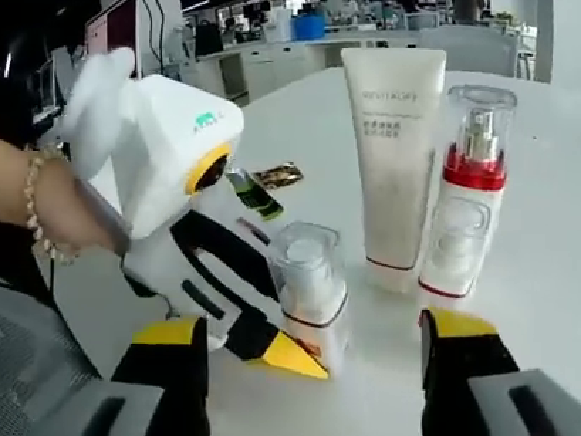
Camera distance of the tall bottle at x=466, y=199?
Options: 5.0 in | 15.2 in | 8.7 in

5.0 in

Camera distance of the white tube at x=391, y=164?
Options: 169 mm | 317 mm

169 mm

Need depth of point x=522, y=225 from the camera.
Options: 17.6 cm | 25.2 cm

25.2 cm

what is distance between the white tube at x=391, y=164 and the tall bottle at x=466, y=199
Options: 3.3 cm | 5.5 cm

5.5 cm

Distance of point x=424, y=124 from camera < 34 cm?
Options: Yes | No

Yes

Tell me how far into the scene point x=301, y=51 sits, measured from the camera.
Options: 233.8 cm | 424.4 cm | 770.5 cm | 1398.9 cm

233.8 cm

